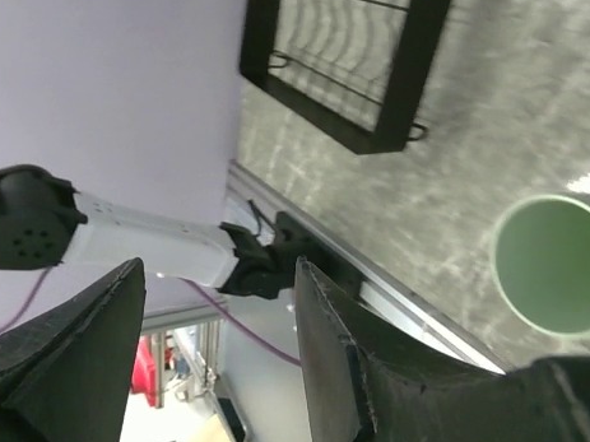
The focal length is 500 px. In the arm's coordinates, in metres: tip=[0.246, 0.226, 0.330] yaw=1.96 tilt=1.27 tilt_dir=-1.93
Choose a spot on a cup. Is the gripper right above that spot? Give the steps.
Cup: pixel (561, 247)
Spot straight below the gripper: right of the image
Offset right in the image: about -0.063 m
Offset up in the image: about -0.033 m
Image right, in the arm's axes = (cos(yaw), sin(yaw)) = (cos(1.96), sin(1.96)) = (-0.379, 0.925)
Image up, in the arm's axes = (-sin(yaw), cos(yaw)) = (-0.925, -0.379)
Move = offset right * image right + offset up * image up = -0.063 * (-0.379, 0.925) + (-0.033) * (-0.925, -0.379) = (0.054, -0.046) m
Goal = tip + move = (0.246, 0.226) + (0.054, -0.046) = (0.300, 0.180) m
Length of the move = sqrt(0.054^2 + (-0.046)^2) = 0.071 m
Lined up (within 0.02 m)? 0.071 >= 0.02, so no
